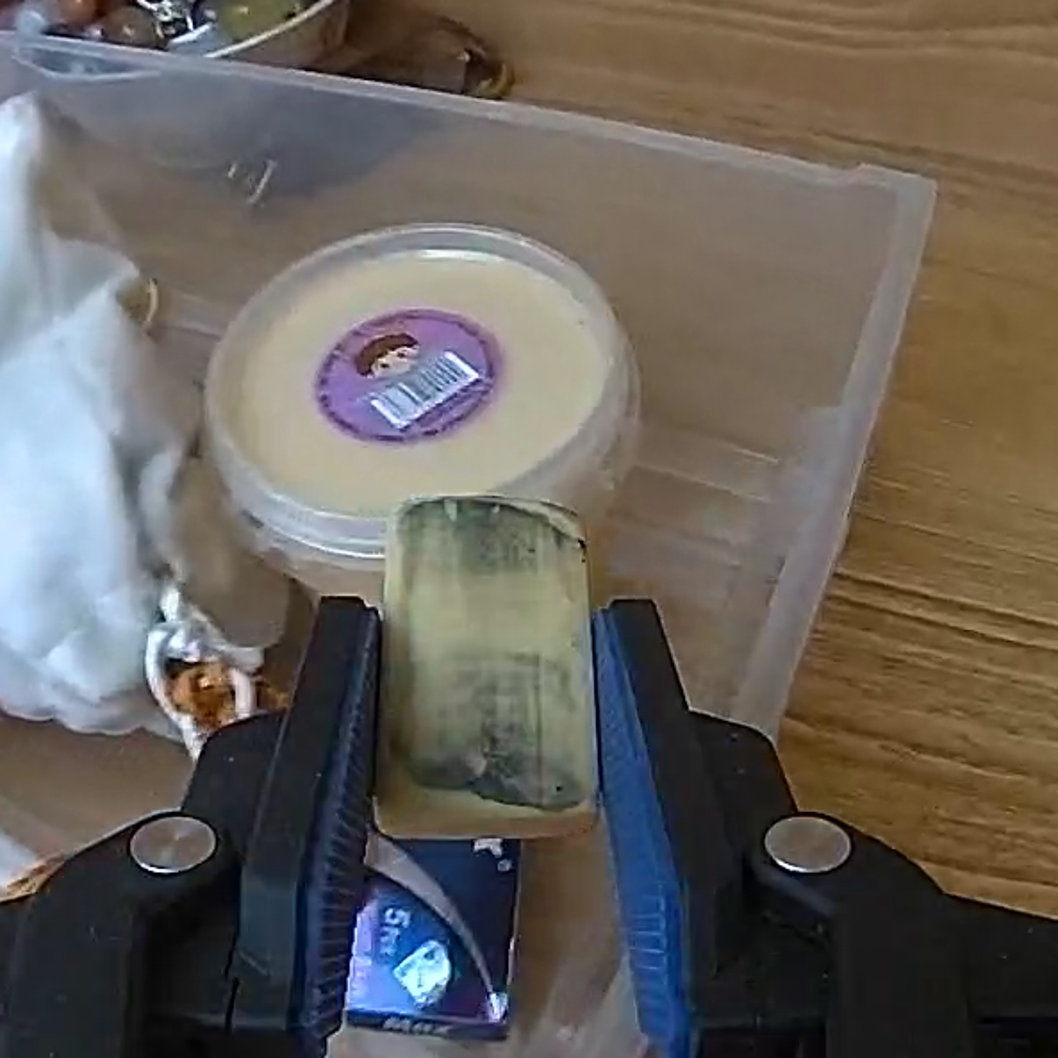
Toward the white cloth @ (81, 504): must the purple label shift left or right in the frame?
(A) right (B) left
-> (B)
Looking at this image, is the purple label narrow enough for a gripper whose fingers open to 60 mm?
(A) No (B) Yes
-> (B)
